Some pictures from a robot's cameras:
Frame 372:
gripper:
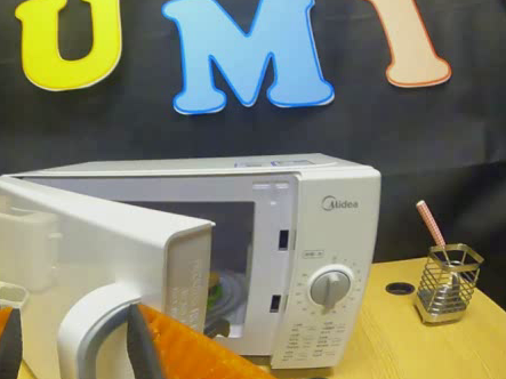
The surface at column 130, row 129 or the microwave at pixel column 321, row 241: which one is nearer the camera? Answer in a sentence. Between the microwave at pixel column 321, row 241 and the surface at column 130, row 129, the nearer to the camera turns out to be the microwave at pixel column 321, row 241.
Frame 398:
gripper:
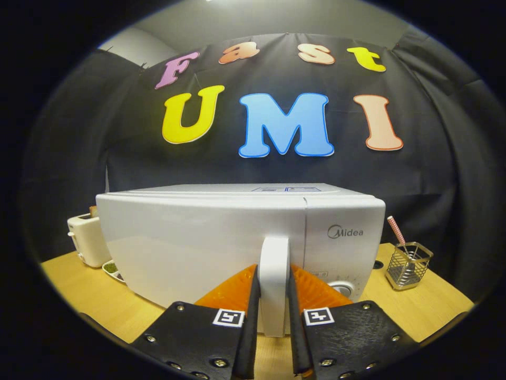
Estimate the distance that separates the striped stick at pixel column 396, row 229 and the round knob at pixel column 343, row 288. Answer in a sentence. The distance of the striped stick at pixel column 396, row 229 from the round knob at pixel column 343, row 288 is about 26.9 cm.
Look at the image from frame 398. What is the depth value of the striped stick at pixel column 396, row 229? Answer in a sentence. The striped stick at pixel column 396, row 229 sits 26.9 cm from the camera.
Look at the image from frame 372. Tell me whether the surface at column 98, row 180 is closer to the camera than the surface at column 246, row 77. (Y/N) Y
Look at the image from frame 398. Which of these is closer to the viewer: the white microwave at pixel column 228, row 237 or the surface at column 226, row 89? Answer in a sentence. When the white microwave at pixel column 228, row 237 and the surface at column 226, row 89 are compared by distance to the camera, the closer is the white microwave at pixel column 228, row 237.
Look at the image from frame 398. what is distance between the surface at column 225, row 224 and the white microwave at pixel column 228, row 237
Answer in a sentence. A string stretched from the surface at column 225, row 224 to the white microwave at pixel column 228, row 237 would measure 1.4 cm.
